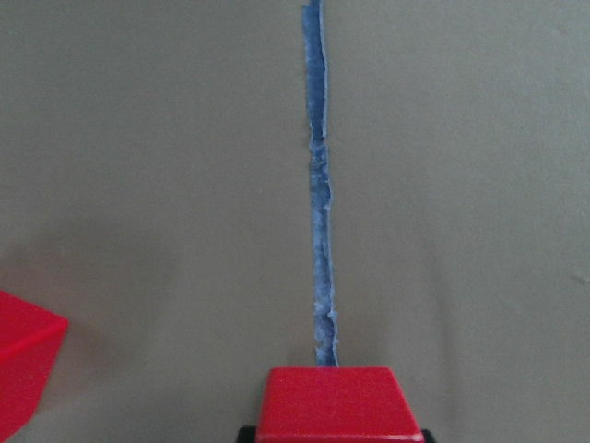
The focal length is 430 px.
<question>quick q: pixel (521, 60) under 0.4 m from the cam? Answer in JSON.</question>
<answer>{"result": true}</answer>
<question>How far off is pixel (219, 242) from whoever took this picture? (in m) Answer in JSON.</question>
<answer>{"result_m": 0.180}</answer>
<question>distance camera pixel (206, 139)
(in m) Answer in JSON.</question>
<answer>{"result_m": 0.178}</answer>
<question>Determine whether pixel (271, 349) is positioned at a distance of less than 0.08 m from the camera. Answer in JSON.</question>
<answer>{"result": false}</answer>
